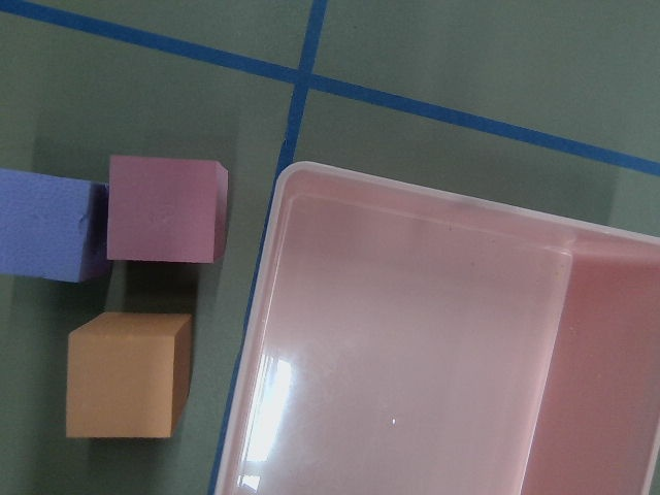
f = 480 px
<question>What depth does the camera see the surface at (508, 231) at?
A) 0.346 m B) 0.733 m C) 0.164 m D) 1.550 m</question>
<answer>A</answer>
<question>What depth does the camera see the surface at (560, 341) at?
A) 0.070 m B) 0.210 m C) 0.363 m D) 0.121 m</question>
<answer>C</answer>
<question>What depth does the camera see the surface at (210, 254) at?
A) 0.281 m B) 0.105 m C) 0.172 m</question>
<answer>A</answer>
<question>What depth does the camera see the surface at (594, 297) at?
A) 0.341 m B) 1.444 m C) 0.701 m D) 2.973 m</question>
<answer>A</answer>
<question>What depth does the camera see the surface at (311, 96) at?
A) 0.233 m B) 0.336 m</question>
<answer>B</answer>
<question>What depth does the camera see the surface at (207, 205) at?
A) 0.160 m B) 0.278 m</question>
<answer>B</answer>
